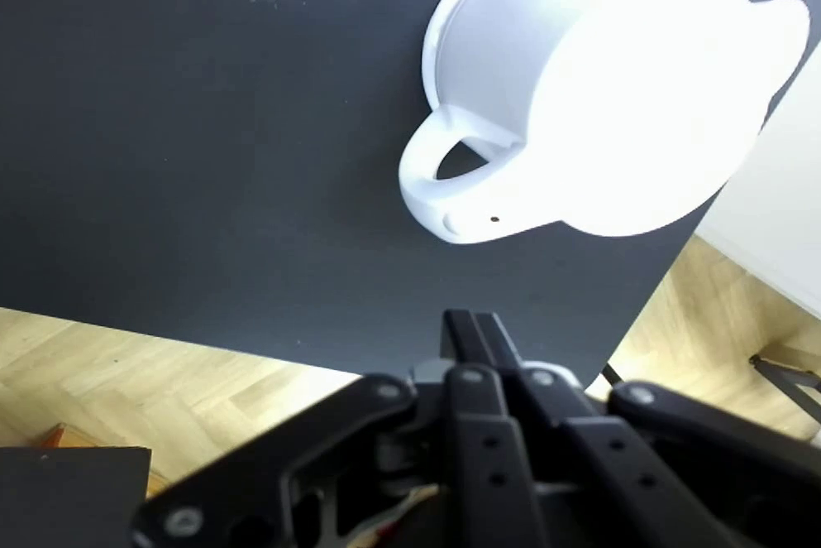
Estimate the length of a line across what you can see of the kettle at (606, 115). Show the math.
Real span: about 18.9 cm
Endpoints: (429, 115), (766, 115)
Span in the image = 766 - 429 = 337 px
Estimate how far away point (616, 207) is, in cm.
31.3
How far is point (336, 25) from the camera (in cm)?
40.8
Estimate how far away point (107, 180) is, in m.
0.433
